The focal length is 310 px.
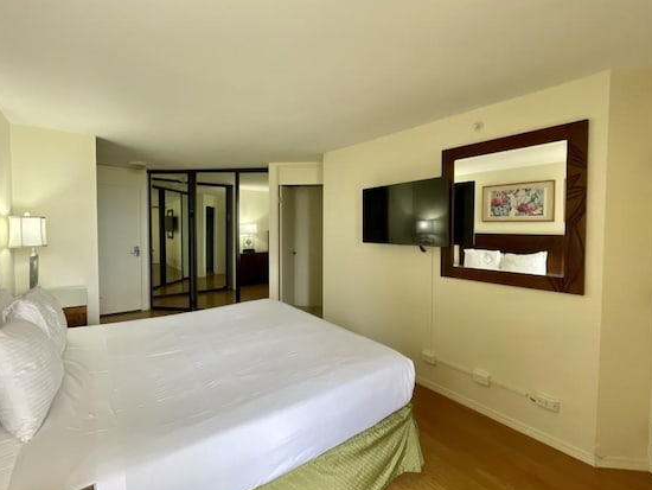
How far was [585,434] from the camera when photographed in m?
2.05

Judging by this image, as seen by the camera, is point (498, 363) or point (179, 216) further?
point (179, 216)

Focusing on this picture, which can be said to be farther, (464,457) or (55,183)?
(55,183)

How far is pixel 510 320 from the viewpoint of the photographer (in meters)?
2.36

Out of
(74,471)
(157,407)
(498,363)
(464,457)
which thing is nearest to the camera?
(74,471)

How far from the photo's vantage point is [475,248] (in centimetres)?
260

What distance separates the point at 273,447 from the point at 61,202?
10.8ft

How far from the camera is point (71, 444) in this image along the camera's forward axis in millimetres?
1108

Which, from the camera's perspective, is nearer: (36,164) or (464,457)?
(464,457)

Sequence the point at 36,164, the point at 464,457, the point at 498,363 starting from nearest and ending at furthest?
the point at 464,457 < the point at 498,363 < the point at 36,164

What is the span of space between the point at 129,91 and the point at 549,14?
244cm

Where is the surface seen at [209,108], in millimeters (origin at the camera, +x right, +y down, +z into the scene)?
(-931, -1084, 2433)

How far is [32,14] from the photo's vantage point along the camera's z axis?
131 centimetres

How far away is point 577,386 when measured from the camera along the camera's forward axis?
2.06m

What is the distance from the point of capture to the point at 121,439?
3.75 feet

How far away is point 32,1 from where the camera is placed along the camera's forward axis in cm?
123

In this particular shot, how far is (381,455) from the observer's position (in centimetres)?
170

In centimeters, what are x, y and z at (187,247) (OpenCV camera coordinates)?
(-234, 4, 523)

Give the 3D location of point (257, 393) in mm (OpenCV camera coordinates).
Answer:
(-323, 695, 1482)

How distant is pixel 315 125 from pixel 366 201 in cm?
93

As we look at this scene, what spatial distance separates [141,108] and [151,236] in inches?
125

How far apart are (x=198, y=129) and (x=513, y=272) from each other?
2.99m

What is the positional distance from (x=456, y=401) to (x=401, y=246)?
4.67 feet
